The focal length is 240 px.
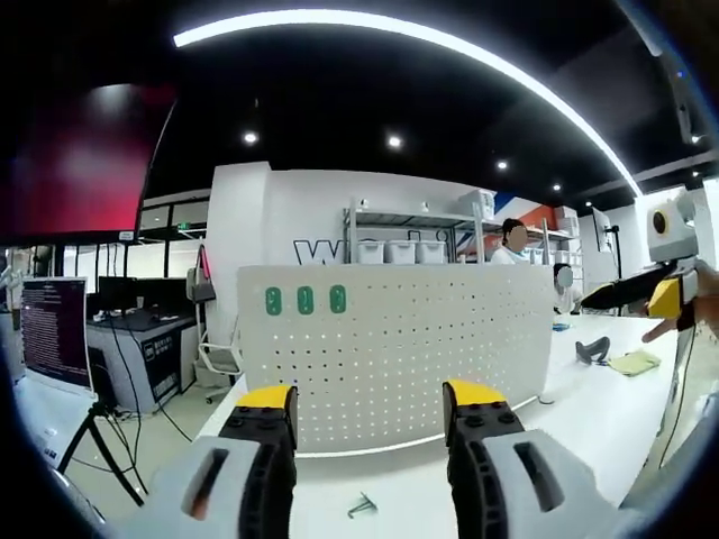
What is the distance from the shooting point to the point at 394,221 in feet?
8.853

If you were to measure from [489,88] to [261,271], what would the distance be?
9.227 ft

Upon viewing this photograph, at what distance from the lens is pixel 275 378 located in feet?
1.147

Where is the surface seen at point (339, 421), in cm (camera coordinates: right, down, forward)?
(-4.7, 26.5, 36.7)

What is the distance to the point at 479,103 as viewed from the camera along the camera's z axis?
1937 millimetres

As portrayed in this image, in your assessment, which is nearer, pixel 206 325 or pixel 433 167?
pixel 206 325

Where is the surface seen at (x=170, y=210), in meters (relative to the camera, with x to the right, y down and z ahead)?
(-3.118, -1.020, 2.720)

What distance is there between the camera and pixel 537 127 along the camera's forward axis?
2.023 m

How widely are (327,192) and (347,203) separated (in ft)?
0.969

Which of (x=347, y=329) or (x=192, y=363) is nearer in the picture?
(x=347, y=329)

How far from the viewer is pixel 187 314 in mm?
2037

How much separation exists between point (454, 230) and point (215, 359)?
3.151m

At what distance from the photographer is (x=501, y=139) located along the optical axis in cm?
241.5

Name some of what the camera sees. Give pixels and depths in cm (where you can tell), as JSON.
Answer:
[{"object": "table", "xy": [584, 410]}, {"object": "pegboard", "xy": [393, 354], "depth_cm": 39.1}]

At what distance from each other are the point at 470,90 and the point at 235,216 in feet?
9.641

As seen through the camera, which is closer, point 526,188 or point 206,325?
point 206,325

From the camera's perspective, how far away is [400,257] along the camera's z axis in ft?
7.776

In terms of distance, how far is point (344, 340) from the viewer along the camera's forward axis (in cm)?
37.6
